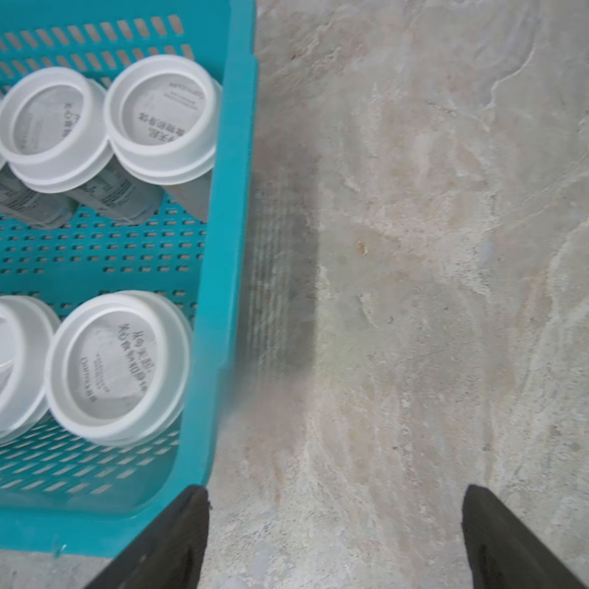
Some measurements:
In the direction the fingers point, how far is the basket at (235, 204) ahead of the jaws?
A: 8 cm B: 12 cm
A: 8 cm
How should I move — left/right, up/down — so the gripper aims at the basket at (235, 204)?
A: left 4 cm, then down 6 cm B: left 4 cm, then up 6 cm C: right 4 cm, then down 6 cm D: right 4 cm, then up 6 cm
B: left 4 cm, then up 6 cm
